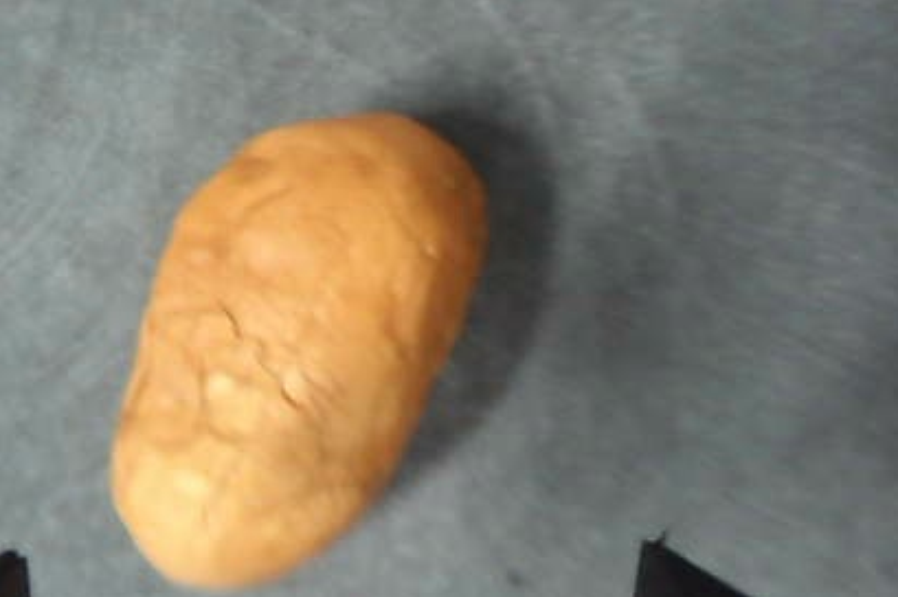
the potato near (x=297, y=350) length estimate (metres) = 0.085
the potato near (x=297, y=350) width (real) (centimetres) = 5.0
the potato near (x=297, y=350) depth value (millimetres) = 157
